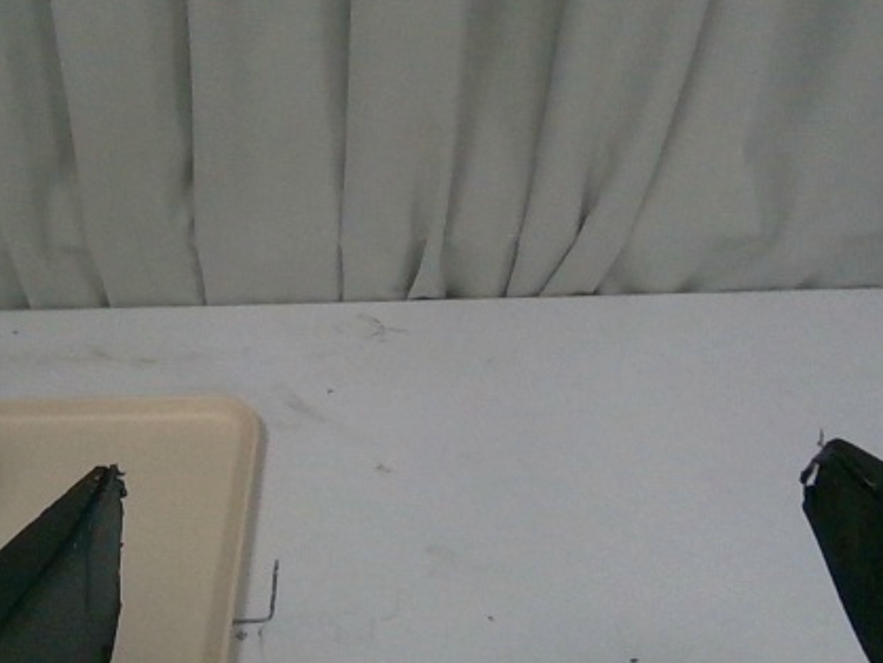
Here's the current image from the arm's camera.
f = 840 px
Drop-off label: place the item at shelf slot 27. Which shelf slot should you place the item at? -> The item should go at shelf slot 27.
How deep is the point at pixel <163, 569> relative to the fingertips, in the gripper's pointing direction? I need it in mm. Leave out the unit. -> 211
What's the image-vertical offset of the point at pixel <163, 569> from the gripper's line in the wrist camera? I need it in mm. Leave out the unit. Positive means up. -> -259
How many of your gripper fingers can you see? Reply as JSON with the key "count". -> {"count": 2}
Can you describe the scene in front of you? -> A white, slightly marked surface stretches out in front of a hanging grey curtain. A beige tray with a rounded corner sits at the left, partly out of view. Two dark gripper fingers reach in from the lower left and right edges.
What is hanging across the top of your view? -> A grey curtain
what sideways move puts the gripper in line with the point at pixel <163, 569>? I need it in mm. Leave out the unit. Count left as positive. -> +108
